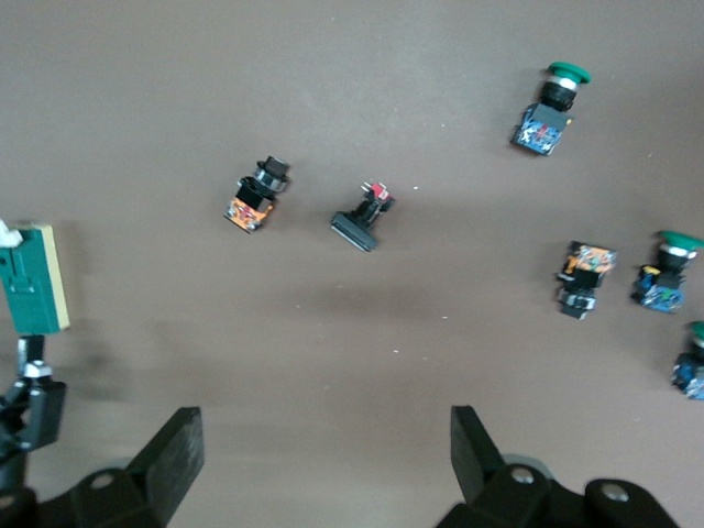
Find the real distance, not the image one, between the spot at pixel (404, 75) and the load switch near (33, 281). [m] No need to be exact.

My estimate is 0.45 meters.

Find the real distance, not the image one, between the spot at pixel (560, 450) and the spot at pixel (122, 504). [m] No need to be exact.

My estimate is 0.53 meters.

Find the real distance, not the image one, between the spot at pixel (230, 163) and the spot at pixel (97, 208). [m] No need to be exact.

My estimate is 0.16 meters.

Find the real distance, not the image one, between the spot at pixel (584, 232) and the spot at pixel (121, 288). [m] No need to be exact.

My estimate is 0.51 meters.

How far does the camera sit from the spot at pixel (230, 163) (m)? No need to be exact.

It's about 0.44 meters away.

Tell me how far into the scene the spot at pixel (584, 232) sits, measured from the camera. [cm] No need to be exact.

It's roughly 44 centimeters from the lens.

